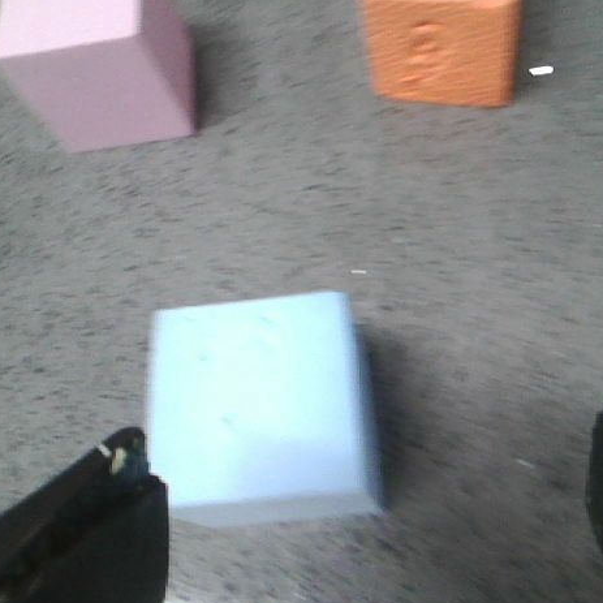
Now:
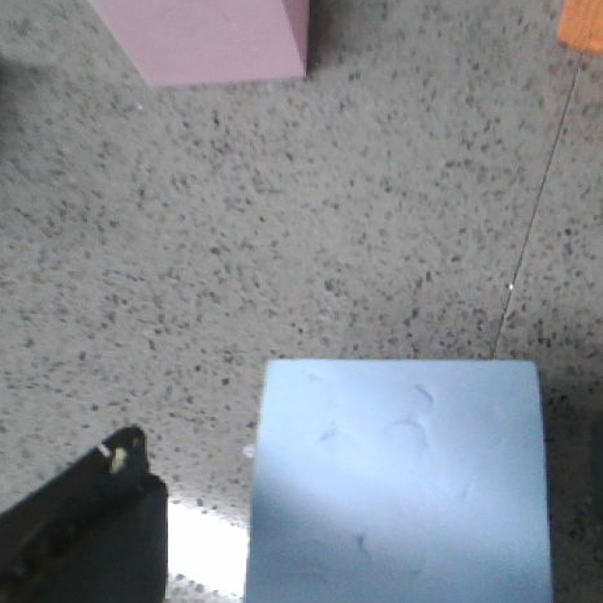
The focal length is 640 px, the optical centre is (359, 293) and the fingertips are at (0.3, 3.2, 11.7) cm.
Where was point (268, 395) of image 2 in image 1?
[160, 334]
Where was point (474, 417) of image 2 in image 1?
[301, 331]
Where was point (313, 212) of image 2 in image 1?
[204, 233]
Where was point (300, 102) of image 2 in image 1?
[190, 153]
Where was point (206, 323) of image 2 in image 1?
[126, 323]
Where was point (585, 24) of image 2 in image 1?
[388, 80]
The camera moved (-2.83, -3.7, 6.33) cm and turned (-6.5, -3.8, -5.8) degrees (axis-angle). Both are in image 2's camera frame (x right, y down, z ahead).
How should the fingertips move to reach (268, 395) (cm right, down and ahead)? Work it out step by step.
Match in image 1: (160, 334)
Lens distortion: small
Corrected for the turn = (160, 334) rotated by (6.5, 3.8, 5.8) degrees = (206, 243)
Parallax in y = 243 − 395 = -152 px
Pixels from centre = 243 − 293 = -50 px
Depth = (focal length × move down − pixels from centre × move ahead) ÷ parallax = (640 × (-3.7) − (-50) × 6.33) ÷ (-152) = (-2368 − (-316.5)) ÷ (-152) = -2051.5 ÷ (-152) = 13.5 cm
Right of the camera = (x − centre x) × depth ÷ focal length = (268 − 359) × 13.5 ÷ 640 = -1.9 cm
Down from the camera = (y − centre y) × depth ÷ focal length = (395 − 293) × 13.5 ÷ 640 = 2.2 cm
From the fingertips = (right, down, depth) − fingertips = (-1.9, 2.2, 13.5) − (0.3, 3.2, 11.7) = (-2.2, -1.0, 1.8) cm
Between the fingers? no
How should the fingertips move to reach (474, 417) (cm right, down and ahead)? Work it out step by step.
Match in image 1: (301, 331)
Lens distortion: small
Corrected for the turn = (301, 331) rotated by (6.5, 3.8, 5.8) degrees = (344, 255)
Parallax in y = 255 − 417 = -162 px
Pixels from centre = 255 − 293 = -38 px
Depth = (focal length × move down − pixels from centre × move ahead) ÷ parallax = (640 × (-3.7) − (-38) × 6.33) ÷ (-162) = (-2368 − (-240.54)) ÷ (-162) = -2127.46 ÷ (-162) = 13.1 cm
Right of the camera = (x − centre x) × depth ÷ focal length = (474 − 359) × 13.1 ÷ 640 = 2.4 cm
Down from the camera = (y − centre y) × depth ÷ focal length = (417 − 293) × 13.1 ÷ 640 = 2.5 cm
From the fingertips = (right, down, depth) − fingertips = (2.4, 2.5, 13.1) − (0.3, 3.2, 11.7) = (2.1, -0.7, 1.4) cm
Between the fingers? no
